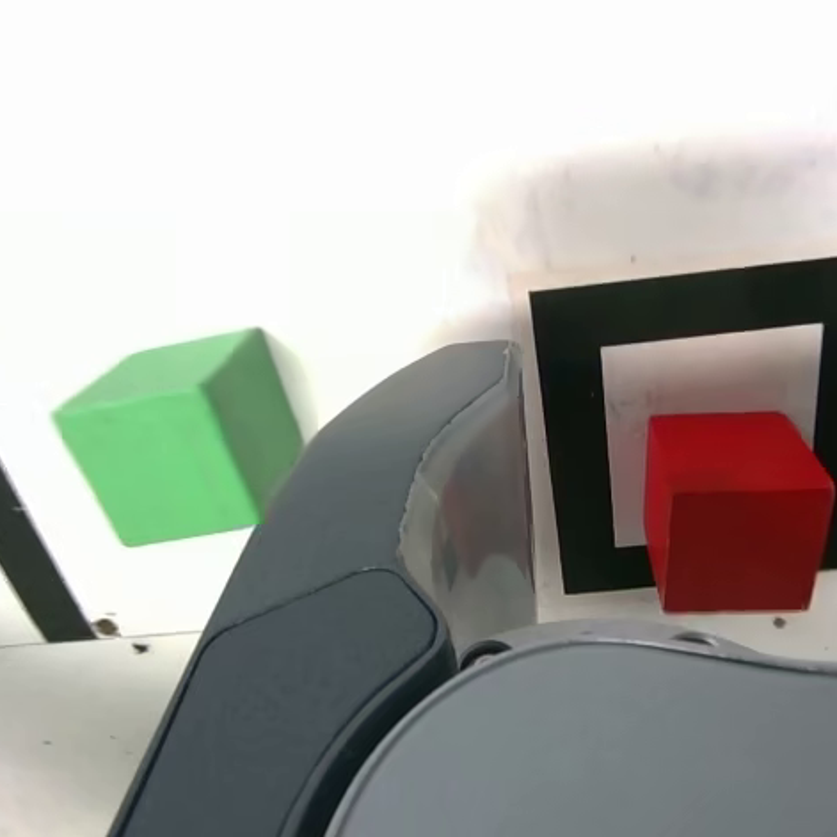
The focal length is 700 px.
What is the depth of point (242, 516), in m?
0.173
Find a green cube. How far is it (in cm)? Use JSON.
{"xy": [180, 439], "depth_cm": 16.3}
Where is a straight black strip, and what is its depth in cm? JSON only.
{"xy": [0, 516], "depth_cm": 22.3}
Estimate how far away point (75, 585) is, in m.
0.236
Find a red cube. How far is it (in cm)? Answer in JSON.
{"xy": [736, 509], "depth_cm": 16.7}
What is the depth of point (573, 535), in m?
0.223
